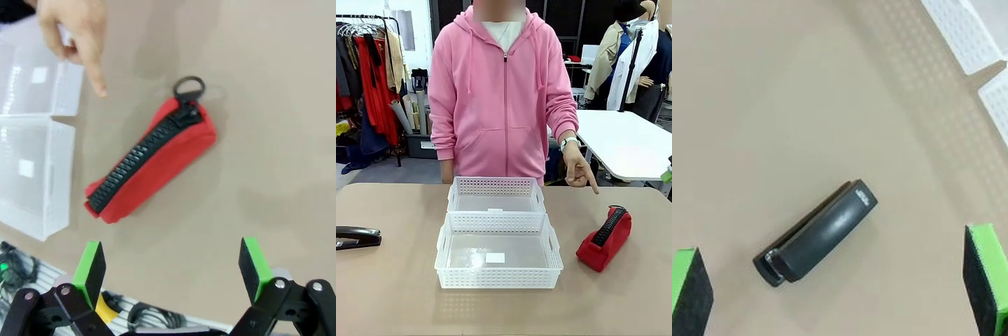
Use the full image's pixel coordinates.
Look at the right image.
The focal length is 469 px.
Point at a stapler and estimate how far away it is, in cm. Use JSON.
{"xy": [817, 234], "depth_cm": 37.8}
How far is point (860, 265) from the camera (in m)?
0.428
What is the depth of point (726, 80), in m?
0.448
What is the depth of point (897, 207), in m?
0.456
